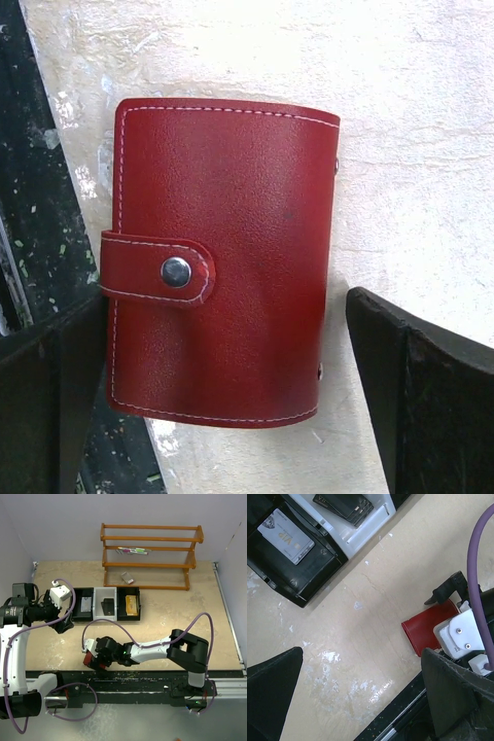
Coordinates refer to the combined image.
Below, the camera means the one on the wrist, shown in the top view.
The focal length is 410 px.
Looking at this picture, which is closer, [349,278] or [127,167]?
[127,167]

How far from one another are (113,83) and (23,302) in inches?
3.56

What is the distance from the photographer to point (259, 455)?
160mm

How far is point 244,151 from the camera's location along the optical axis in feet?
0.385

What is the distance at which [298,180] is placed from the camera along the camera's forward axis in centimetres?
12.3

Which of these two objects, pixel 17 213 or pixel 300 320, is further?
pixel 17 213

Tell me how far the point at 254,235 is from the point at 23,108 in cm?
10.3

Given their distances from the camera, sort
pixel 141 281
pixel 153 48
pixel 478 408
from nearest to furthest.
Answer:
1. pixel 478 408
2. pixel 141 281
3. pixel 153 48

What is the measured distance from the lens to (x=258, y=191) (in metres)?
0.119

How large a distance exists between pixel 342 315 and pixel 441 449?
0.074m

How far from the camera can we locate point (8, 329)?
151 millimetres

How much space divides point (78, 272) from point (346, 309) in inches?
4.07

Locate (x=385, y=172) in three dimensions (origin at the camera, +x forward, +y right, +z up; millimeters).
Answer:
(151, 51, 27)

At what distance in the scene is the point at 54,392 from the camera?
96mm

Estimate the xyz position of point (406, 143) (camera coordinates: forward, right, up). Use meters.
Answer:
(0.150, 0.058, 0.038)

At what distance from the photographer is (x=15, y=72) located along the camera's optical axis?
0.147 metres

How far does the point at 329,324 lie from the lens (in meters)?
0.155

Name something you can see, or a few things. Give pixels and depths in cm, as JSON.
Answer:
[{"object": "red wallet", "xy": [225, 186], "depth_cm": 11.7}, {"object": "table", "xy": [431, 123], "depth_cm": 14.9}]
